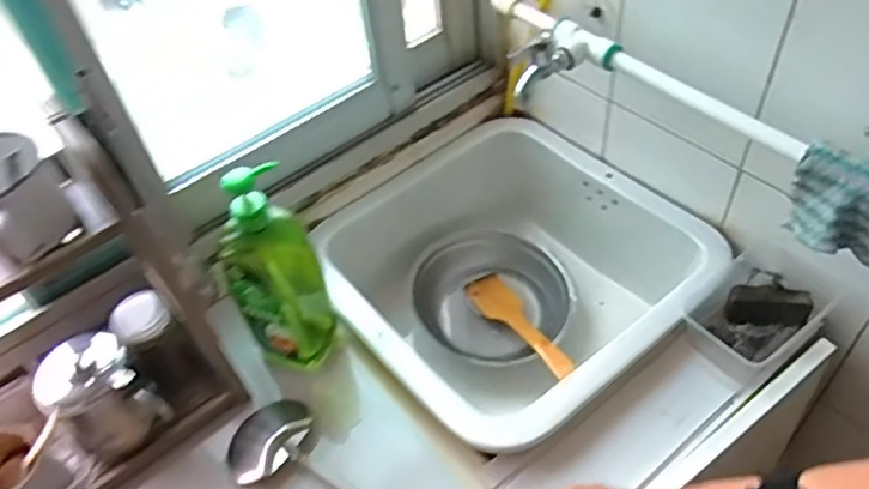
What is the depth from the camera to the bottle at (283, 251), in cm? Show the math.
Edge pixels: (239, 166), (305, 366)
Actual span parallel to the image plane ~ 24.1 cm
Span in pixels = sqrt((305 - 239)**2 + (366 - 166)**2) = 211 px
Focal length ~ 690 px
Depth = focal length * actual span / span in pixels = 690 * 24.1 / 211 = 78.8 cm
